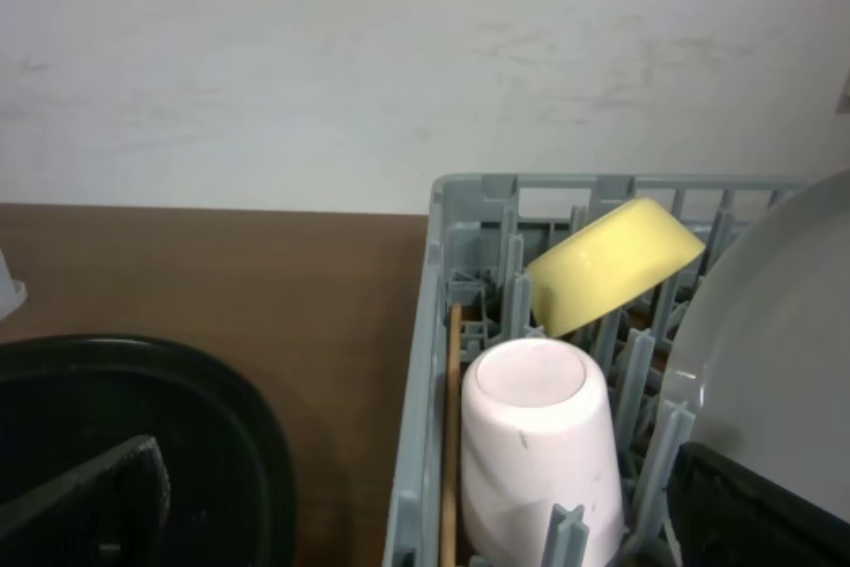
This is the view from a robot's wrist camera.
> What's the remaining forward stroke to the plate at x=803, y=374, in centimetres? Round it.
12
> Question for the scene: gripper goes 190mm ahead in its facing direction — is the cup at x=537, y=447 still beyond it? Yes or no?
no
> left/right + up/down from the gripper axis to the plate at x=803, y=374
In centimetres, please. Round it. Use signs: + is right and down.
17, 6
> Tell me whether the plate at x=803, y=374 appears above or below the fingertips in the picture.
above
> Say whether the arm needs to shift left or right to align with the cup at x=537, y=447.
right
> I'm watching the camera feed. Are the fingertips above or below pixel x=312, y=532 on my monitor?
above
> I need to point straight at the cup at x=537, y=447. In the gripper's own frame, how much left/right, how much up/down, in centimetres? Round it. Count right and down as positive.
5, 7
